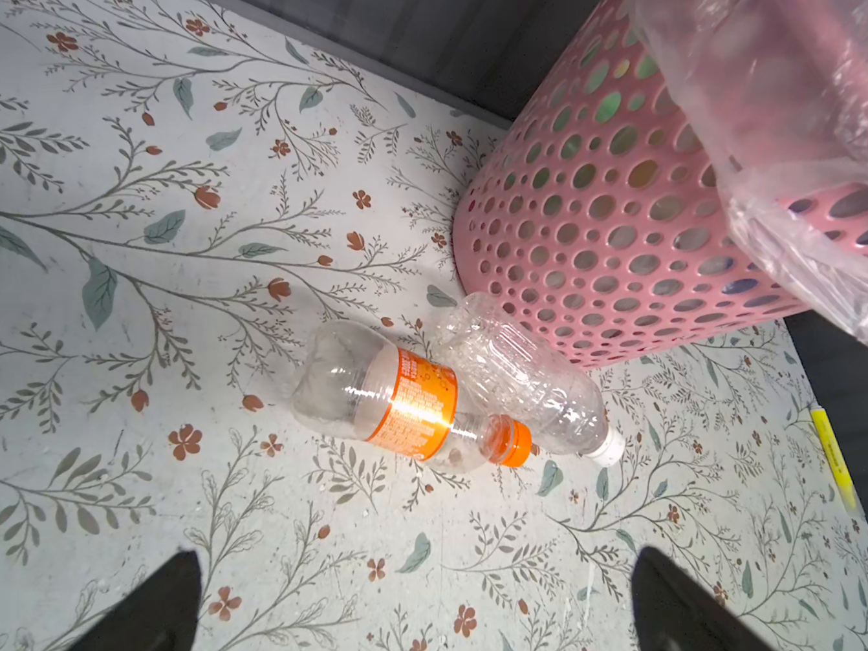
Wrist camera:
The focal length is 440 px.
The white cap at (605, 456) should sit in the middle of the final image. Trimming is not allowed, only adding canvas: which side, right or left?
Right
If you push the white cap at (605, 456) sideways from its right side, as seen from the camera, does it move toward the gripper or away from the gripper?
Toward the gripper
